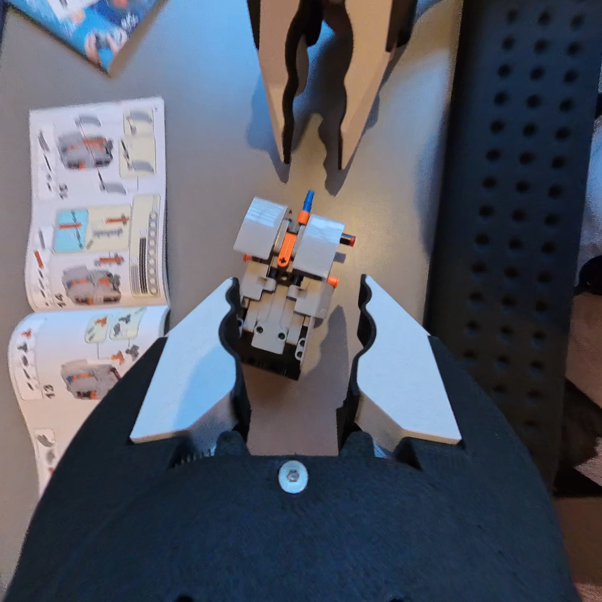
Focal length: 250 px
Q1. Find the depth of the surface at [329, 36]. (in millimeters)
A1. Maybe 219 mm.

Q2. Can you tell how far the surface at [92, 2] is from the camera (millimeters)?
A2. It's 227 mm away.

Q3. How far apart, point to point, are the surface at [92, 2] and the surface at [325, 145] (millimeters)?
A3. Looks like 247 mm.

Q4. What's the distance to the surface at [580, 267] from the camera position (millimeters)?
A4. That's 204 mm.

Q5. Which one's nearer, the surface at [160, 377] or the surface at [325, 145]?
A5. The surface at [160, 377] sits closer.

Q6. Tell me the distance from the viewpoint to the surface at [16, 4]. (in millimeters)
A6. Approximately 228 mm.

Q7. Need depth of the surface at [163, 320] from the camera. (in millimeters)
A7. Maybe 211 mm.

